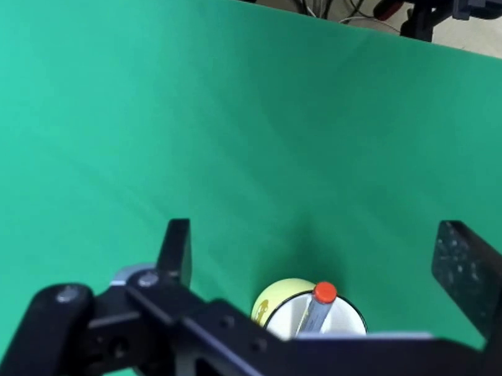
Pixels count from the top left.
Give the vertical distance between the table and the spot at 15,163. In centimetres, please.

approximately 0.0 centimetres

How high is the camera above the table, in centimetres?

approximately 45.9 centimetres

